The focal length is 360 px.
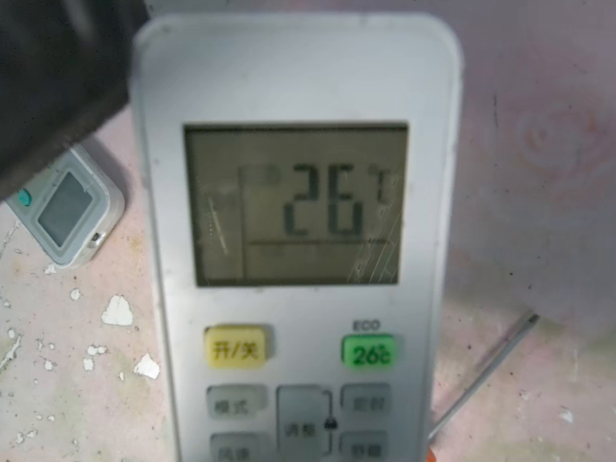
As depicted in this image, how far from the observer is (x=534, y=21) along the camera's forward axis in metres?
0.175

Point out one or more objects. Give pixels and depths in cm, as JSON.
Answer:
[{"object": "remote control", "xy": [295, 273], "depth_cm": 5.9}]

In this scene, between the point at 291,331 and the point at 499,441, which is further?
the point at 499,441

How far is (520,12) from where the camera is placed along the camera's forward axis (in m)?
0.176

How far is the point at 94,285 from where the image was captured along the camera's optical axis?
215 millimetres

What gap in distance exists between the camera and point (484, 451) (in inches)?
6.45

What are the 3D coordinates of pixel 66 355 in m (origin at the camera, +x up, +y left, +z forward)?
(-0.074, 0.152, 0.217)

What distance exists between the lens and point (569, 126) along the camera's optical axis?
168 millimetres

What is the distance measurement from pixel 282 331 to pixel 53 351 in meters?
0.231

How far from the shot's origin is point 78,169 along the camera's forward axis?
20.2cm

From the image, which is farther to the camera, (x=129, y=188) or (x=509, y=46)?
(x=129, y=188)

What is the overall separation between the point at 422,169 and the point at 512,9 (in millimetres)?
160

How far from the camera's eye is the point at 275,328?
0.060 meters

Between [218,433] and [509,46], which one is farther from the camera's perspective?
[509,46]

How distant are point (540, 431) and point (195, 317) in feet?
0.574

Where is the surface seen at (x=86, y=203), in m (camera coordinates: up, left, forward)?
(0.013, 0.123, 0.200)

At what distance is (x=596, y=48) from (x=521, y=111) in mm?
36

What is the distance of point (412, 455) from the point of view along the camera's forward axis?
0.214 ft
